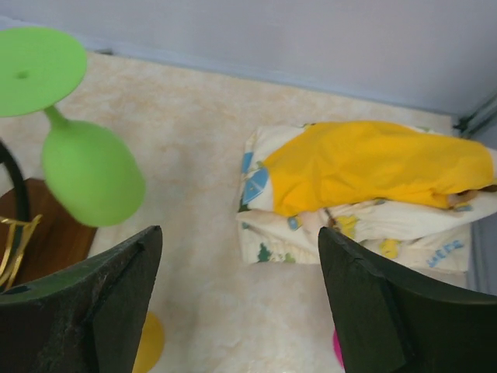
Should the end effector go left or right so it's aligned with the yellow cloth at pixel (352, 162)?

Right.

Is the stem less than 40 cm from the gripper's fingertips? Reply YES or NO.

YES.

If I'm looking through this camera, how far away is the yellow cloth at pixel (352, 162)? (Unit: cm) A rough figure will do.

~40 cm.

